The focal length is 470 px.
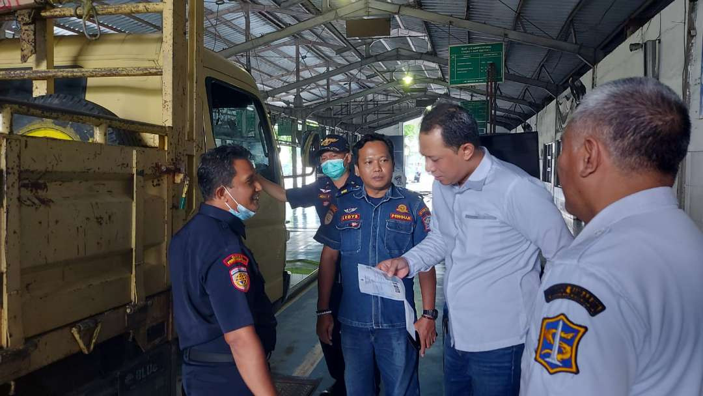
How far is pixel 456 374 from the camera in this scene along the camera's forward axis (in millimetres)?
1953

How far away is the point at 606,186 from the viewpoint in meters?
0.87

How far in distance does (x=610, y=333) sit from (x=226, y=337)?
3.92ft

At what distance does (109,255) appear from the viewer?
1.78 m

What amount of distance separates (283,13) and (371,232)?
846 cm

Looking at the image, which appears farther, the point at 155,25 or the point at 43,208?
the point at 155,25

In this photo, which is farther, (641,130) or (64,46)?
(64,46)

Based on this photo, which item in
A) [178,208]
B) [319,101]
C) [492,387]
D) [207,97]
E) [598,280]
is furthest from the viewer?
[319,101]

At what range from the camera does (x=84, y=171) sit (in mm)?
1655

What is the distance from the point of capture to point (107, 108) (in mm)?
2625

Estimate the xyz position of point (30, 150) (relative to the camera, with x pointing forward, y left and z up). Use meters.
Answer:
(1.46, 0.99, 0.15)

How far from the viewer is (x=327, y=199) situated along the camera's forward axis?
276 cm

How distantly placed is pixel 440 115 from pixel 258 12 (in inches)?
358

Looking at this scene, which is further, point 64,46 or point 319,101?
point 319,101

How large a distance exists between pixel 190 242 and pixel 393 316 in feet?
3.39

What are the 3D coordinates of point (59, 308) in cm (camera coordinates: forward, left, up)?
(156, 97, -37)

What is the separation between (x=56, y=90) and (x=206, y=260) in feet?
6.11

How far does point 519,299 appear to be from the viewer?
174 centimetres

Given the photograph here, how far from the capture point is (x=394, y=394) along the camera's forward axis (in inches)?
87.0

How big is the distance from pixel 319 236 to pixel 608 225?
1886mm

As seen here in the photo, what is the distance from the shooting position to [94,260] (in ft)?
5.65

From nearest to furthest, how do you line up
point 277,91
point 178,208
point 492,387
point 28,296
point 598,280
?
point 598,280
point 28,296
point 492,387
point 178,208
point 277,91

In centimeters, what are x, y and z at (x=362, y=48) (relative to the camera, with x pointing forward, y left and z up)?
(1397, -34, 443)
